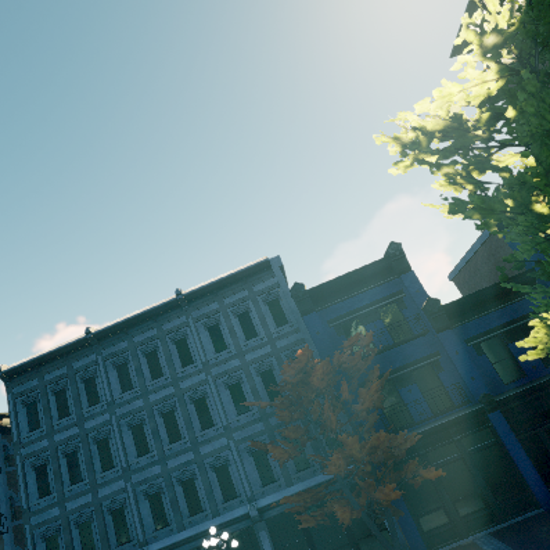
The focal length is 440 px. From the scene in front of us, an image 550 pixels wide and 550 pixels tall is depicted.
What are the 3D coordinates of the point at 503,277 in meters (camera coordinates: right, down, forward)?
(3.77, 0.00, 7.95)

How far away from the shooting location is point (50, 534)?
65.1 ft

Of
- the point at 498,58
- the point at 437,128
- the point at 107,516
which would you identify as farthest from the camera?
the point at 107,516

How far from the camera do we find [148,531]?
774 inches

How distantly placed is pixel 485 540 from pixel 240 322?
12.4m

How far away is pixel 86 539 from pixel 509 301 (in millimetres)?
21374

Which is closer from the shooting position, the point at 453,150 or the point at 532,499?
the point at 453,150

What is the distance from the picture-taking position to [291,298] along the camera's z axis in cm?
2232

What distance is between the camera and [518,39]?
24.4ft

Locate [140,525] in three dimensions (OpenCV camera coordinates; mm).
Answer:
(-5926, 10722, 19559)

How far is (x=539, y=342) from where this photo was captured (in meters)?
8.38

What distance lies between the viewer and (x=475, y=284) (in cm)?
2760

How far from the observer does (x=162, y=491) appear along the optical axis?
20.0m

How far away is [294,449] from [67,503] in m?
11.2

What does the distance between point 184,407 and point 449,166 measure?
53.9 ft

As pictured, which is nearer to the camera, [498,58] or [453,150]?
[498,58]

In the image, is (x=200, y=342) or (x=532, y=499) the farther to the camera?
(x=200, y=342)

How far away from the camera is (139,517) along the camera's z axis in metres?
19.7

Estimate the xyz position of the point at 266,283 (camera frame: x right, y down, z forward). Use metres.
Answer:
(-0.56, 0.33, 22.55)

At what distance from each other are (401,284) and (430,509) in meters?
9.05

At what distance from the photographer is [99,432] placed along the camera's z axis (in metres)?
21.0

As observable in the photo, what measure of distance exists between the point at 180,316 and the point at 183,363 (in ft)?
7.61

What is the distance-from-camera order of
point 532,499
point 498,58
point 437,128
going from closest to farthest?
point 498,58
point 437,128
point 532,499
